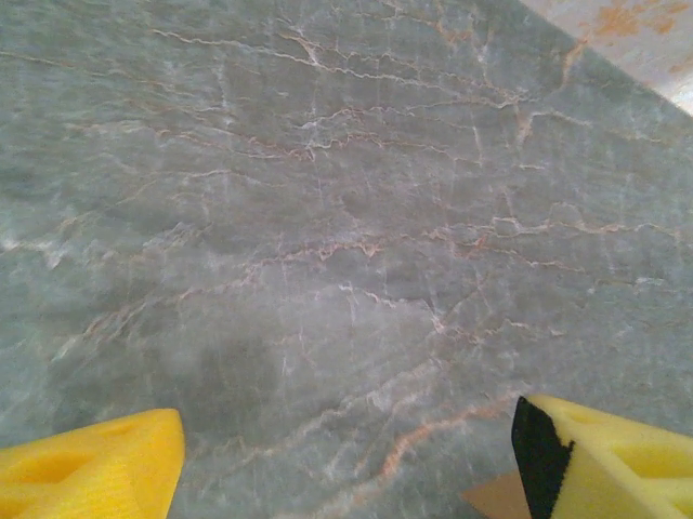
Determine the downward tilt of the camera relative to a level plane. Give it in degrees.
63
